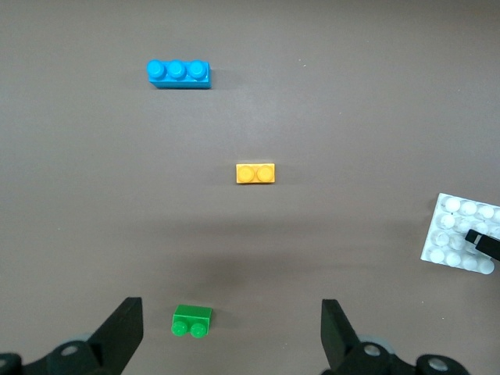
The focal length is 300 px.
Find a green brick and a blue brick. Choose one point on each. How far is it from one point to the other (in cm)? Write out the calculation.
Green brick: pixel (191, 319), depth ≈ 51.7 cm
Blue brick: pixel (176, 73), depth ≈ 46.6 cm
Gap in the image plane ≈ 40.2 cm
Depth gap = 51.7 - 46.6 = 5.1 cm
Total distance = sqrt(gap in the image plane^2 + depth gap^2) = sqrt(40.2^2 + 5.1^2) = 40.5 cm
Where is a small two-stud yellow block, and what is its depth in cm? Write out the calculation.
Position in the image: (248, 173)
Opposite edges: (236, 173), (274, 173)
Size in pixels = 274 - 236 = 38 px
True size ≈ 6.2 cm
Distance = focal length * true size / size in pixels = 300 * 6.2 / 38 = 48.9 cm
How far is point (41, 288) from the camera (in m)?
0.544
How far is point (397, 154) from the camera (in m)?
0.536
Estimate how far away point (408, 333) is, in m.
0.574
